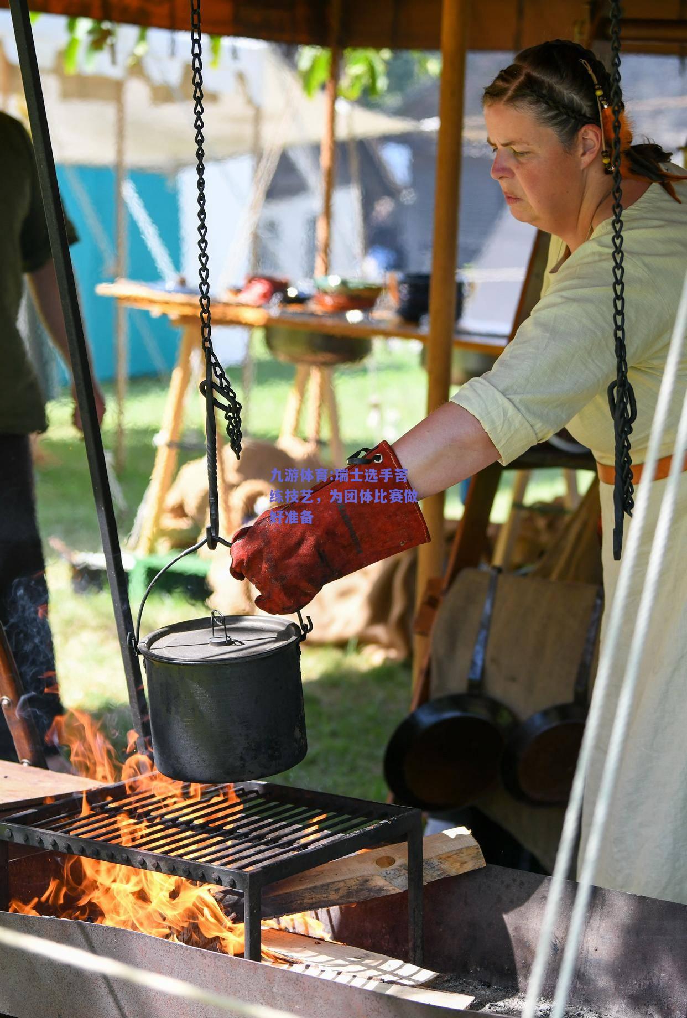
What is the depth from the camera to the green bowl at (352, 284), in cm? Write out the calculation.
Edges: (313, 282), (383, 287)
Actual size parallel to the image plane ≈ 32.1 cm
Apparent size = √((383 − 313)² + (287 − 282)²) = 70 px
Focal length ≈ 1130 px
Distance = focal length × actual size ÷ apparent size = 1130 × 32.1 ÷ 70 = 518.2 cm
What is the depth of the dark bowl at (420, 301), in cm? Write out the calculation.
Edges: (398, 299), (463, 299)
Actual size parallel to the image plane ≈ 28.2 cm
Apparent size = 463 − 398 = 65 px
Distance = focal length × actual size ÷ apparent size = 1130 × 28.2 ÷ 65 = 490.2 cm
